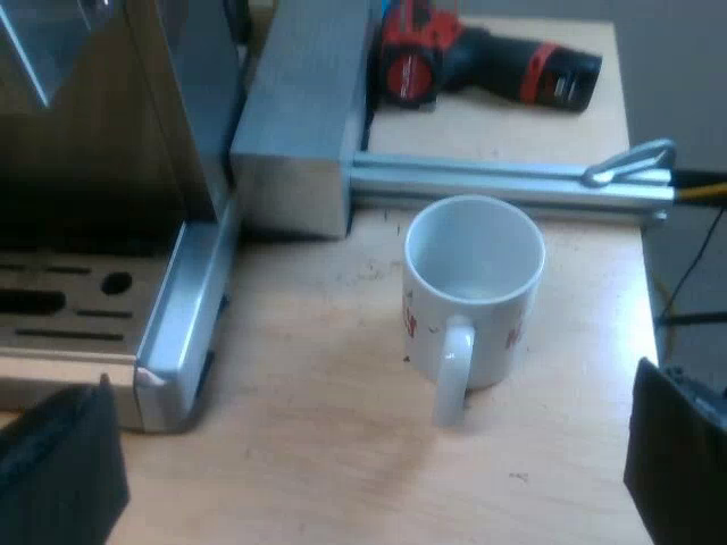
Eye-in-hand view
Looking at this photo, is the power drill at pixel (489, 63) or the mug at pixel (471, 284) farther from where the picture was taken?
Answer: power drill
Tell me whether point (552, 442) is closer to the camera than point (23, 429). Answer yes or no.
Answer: no
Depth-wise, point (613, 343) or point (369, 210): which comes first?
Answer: point (613, 343)
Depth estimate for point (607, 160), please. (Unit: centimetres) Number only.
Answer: 52.7
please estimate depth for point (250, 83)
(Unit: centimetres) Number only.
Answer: 55.6
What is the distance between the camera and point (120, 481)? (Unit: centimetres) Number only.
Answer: 10.4
